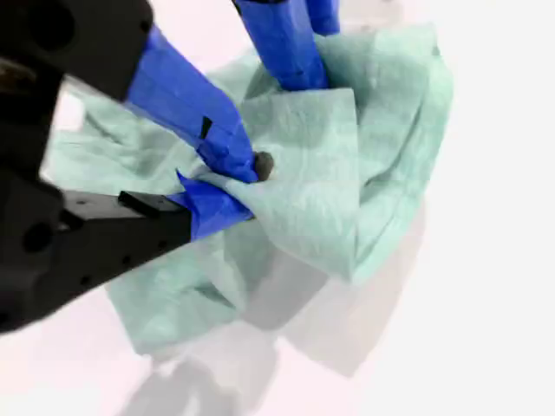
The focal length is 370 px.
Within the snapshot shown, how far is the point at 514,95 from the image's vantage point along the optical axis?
7.78 inches

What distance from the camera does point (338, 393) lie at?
156 millimetres

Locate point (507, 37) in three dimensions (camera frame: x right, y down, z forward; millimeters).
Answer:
(119, -102, 217)

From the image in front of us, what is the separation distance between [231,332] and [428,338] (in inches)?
3.53

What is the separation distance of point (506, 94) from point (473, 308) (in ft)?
0.406

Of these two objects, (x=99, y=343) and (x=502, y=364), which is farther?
(x=99, y=343)

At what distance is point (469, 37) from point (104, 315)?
27.1 centimetres

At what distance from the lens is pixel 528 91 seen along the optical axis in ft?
0.645

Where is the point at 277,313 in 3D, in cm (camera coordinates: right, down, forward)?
(-1.0, 6.0, 17.9)

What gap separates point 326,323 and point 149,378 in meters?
0.092

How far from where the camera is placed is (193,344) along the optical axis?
185 millimetres

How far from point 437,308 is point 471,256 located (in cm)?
2.9

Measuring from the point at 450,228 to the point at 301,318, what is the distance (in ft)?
0.272

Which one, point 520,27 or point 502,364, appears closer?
point 502,364

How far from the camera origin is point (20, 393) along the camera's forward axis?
7.92 inches

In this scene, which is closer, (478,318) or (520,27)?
(478,318)

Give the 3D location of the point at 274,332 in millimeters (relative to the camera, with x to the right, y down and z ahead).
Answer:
(-10, 68, 175)

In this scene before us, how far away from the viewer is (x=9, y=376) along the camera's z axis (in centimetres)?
20.8

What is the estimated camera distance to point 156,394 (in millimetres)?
179

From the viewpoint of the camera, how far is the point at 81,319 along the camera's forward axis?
0.212 meters

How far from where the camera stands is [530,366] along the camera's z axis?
141mm
